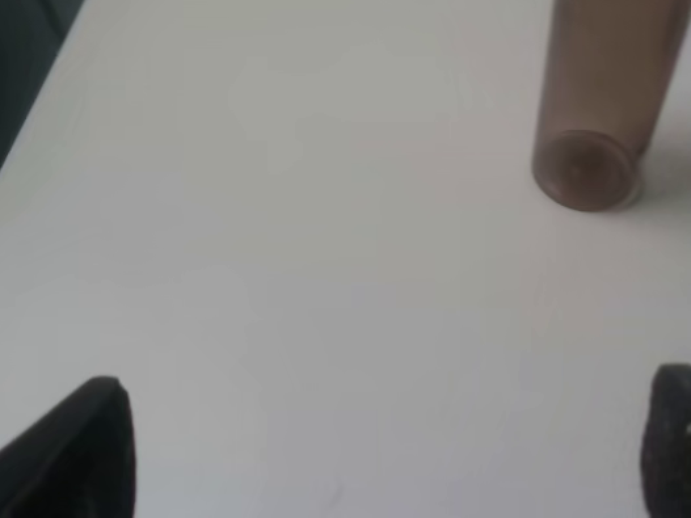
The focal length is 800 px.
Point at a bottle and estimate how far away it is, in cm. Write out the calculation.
Location: (614, 60)
Opposite edges: (549, 38), (678, 55)
Size in the image = sqrt((678 - 549)**2 + (55 - 38)**2) = 130 px
Actual size ~ 5.8 cm
Depth = focal length * actual size / size in the image = 800 * 5.8 / 130 = 35.7 cm
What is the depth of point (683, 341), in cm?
40.4
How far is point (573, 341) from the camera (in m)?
0.41
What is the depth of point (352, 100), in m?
0.52
